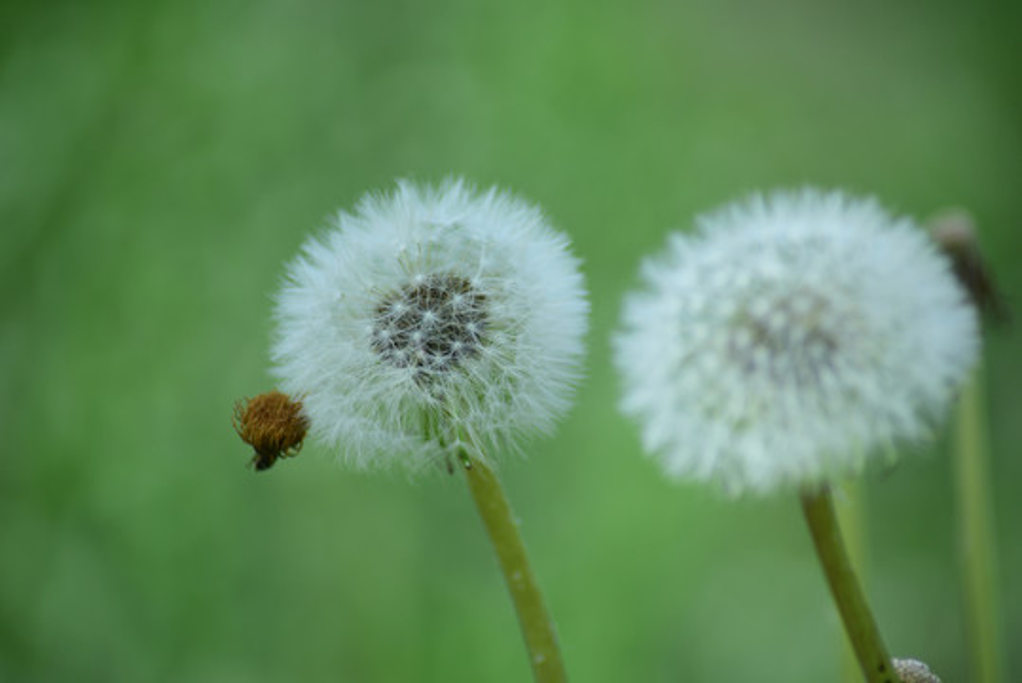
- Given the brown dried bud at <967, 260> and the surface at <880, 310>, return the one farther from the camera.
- The brown dried bud at <967, 260>, it's more distant.
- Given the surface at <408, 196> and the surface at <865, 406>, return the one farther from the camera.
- The surface at <408, 196>, it's more distant.
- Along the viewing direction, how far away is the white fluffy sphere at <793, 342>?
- Estimated at 7.5 inches.
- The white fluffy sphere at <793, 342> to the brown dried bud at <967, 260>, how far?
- 3.5 inches or so.
